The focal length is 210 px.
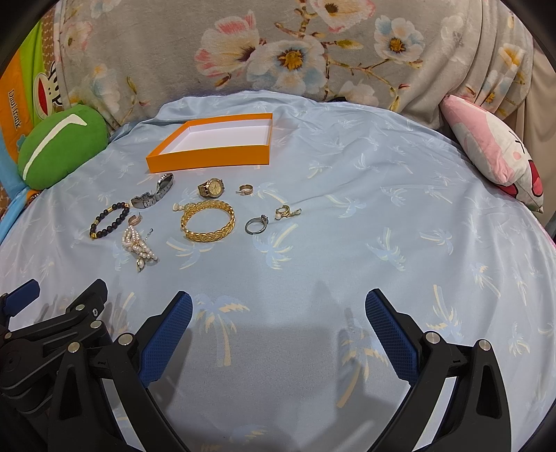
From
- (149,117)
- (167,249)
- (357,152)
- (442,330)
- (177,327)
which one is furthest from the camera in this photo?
(149,117)

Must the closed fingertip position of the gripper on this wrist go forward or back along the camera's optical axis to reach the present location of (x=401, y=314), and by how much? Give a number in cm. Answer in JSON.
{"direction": "back", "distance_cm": 4.7}

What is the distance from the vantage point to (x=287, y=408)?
0.318 ft

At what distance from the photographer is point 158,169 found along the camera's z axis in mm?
308

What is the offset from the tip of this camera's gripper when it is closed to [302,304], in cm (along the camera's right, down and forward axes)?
(1.6, 1.4, 2.1)

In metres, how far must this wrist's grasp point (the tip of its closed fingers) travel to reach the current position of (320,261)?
0.062

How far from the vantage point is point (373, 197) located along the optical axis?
25.2cm

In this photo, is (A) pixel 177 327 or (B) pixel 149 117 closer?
(A) pixel 177 327

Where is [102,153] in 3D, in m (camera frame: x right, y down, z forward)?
(-0.471, -0.213, 0.400)

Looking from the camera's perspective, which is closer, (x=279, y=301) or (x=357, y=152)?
(x=279, y=301)

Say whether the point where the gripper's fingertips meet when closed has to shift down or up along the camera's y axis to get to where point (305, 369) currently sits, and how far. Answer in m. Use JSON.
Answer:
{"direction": "down", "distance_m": 0.048}

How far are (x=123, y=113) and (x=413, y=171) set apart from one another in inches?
32.13

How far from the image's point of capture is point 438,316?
0.132 metres

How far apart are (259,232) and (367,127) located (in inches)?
14.61

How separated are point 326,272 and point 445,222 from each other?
0.191 meters

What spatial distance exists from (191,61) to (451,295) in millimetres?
712

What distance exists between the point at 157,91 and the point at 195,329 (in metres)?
0.662

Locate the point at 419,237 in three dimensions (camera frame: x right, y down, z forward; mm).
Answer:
(153, 4, 200)

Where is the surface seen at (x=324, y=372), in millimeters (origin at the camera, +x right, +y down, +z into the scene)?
(28, 87, 113)

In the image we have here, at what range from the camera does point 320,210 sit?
0.229 m

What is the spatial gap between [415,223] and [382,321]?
0.178 meters

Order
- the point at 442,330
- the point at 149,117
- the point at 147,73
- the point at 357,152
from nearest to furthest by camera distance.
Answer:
the point at 442,330
the point at 357,152
the point at 147,73
the point at 149,117

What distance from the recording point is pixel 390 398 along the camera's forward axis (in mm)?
94

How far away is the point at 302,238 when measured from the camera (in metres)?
0.200

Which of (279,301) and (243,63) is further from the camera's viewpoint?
(243,63)

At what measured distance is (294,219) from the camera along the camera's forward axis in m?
0.218

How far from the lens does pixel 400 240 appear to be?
0.647ft
